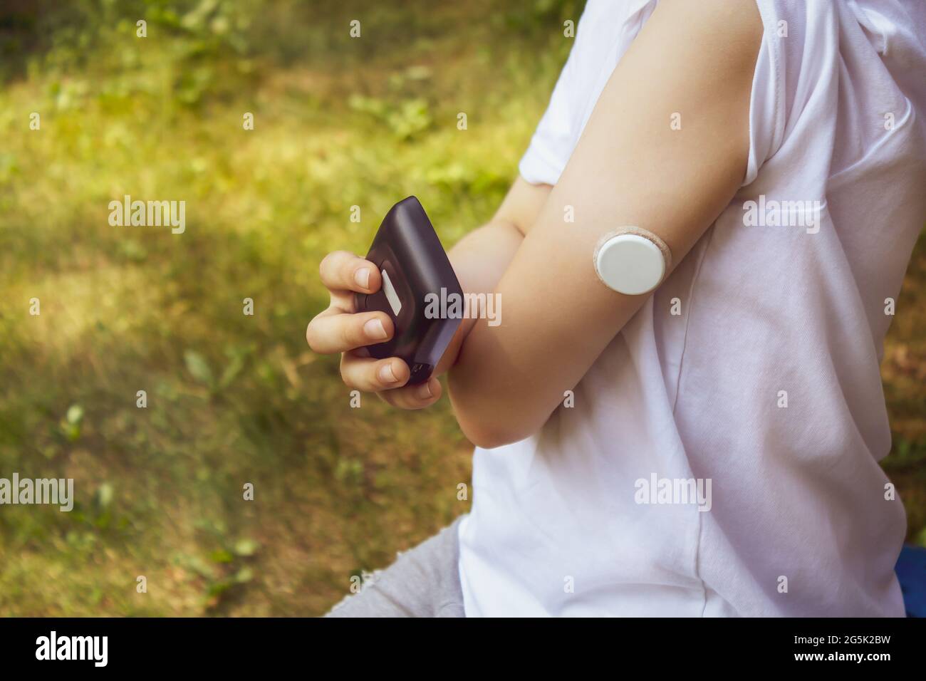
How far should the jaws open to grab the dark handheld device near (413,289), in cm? About 5.0 centimetres
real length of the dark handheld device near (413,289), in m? About 0.087 metres
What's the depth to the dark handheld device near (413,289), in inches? About 24.1 inches
